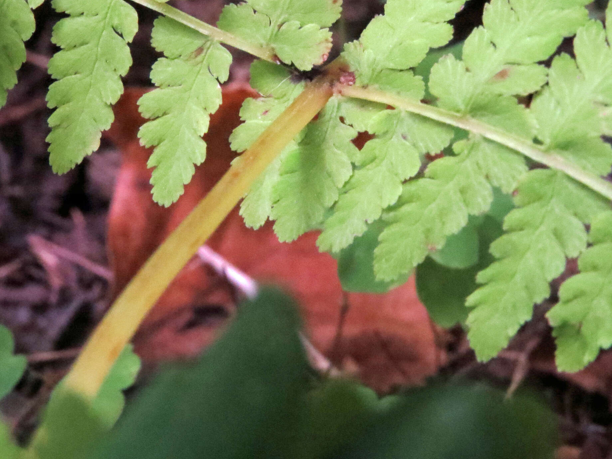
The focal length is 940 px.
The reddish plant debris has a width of 6 cm.
